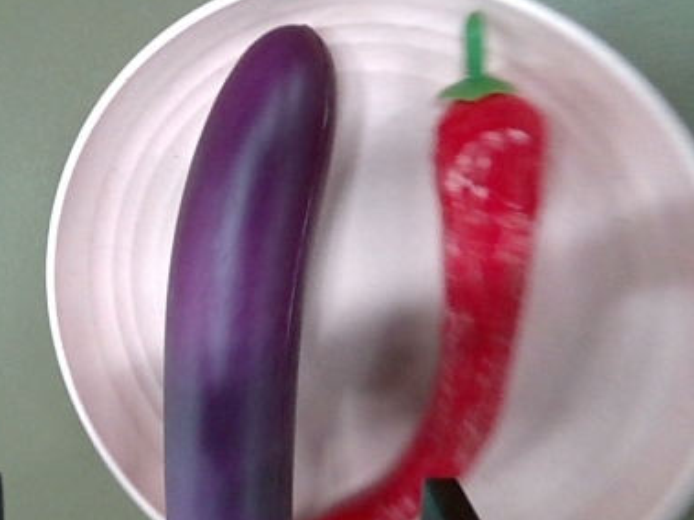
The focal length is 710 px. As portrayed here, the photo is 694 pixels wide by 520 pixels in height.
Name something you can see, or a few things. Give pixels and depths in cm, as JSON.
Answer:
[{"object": "purple eggplant", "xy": [246, 270], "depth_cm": 18.7}]

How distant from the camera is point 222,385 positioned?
18.9cm

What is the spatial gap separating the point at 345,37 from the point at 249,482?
5.02 inches

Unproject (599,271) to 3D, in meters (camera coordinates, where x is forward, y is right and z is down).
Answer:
(0.211, 0.071, 0.003)

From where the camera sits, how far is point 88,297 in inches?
8.96

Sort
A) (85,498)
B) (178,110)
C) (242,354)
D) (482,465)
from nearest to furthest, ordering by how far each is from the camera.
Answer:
(242,354)
(178,110)
(482,465)
(85,498)

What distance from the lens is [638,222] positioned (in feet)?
0.66

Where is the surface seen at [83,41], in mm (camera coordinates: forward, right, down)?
(224, -88, -73)

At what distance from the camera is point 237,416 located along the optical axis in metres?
0.19

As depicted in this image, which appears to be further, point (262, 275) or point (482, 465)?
point (482, 465)

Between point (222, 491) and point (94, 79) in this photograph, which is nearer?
point (222, 491)

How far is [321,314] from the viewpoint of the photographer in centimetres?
23.0

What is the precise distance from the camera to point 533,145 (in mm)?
186

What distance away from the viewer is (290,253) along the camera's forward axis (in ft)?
0.63

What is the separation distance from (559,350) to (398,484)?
6.4 cm

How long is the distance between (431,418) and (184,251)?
0.09m

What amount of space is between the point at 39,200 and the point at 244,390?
11.2 cm

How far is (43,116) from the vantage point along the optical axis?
9.22 inches
